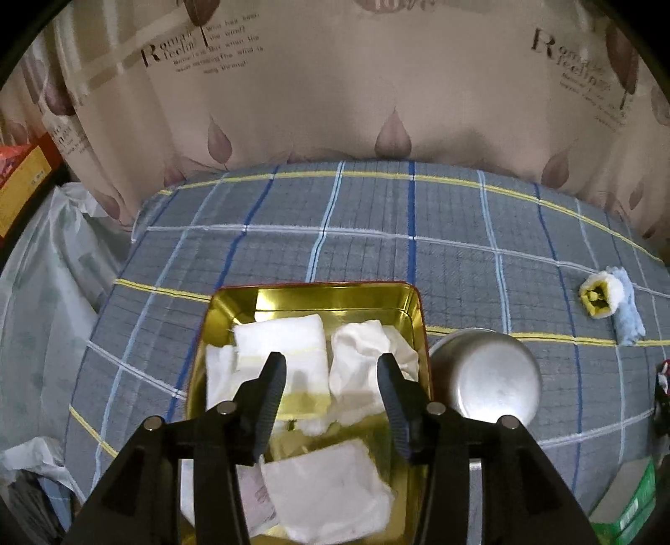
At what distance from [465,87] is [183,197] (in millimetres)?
472

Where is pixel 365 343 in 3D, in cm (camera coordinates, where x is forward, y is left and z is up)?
(15.9, -2.2, -3.5)

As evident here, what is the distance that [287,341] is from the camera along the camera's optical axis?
0.169 metres

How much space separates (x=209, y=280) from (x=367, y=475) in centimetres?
25.4

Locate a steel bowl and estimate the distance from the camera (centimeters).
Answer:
(488, 382), 15.0 centimeters

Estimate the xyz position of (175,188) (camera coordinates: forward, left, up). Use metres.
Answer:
(0.411, 0.305, 0.197)

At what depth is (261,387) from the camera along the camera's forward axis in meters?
0.089

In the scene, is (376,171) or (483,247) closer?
(483,247)

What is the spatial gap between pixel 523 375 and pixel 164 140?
1.962 feet

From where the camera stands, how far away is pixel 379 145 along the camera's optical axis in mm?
314

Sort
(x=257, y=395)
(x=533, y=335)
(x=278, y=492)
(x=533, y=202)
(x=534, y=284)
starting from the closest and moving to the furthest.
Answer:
(x=257, y=395) → (x=278, y=492) → (x=533, y=335) → (x=534, y=284) → (x=533, y=202)

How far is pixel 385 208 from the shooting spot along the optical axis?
30.1 centimetres

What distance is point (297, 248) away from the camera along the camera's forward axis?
283 millimetres

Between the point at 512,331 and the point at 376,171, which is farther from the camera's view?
the point at 376,171

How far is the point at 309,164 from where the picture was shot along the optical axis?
362mm

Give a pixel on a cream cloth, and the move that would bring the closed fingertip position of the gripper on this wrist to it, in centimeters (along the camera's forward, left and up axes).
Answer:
[364, 356], offset (2.2, -2.1, -0.7)

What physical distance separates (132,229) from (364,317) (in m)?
0.503

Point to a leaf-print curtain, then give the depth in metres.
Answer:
[335, 105], 0.274 metres

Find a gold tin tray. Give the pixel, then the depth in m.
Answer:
(310, 294), 0.212 m

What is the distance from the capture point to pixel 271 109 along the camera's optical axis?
0.953 feet

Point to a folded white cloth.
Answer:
(285, 348)

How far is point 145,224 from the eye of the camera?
367 millimetres
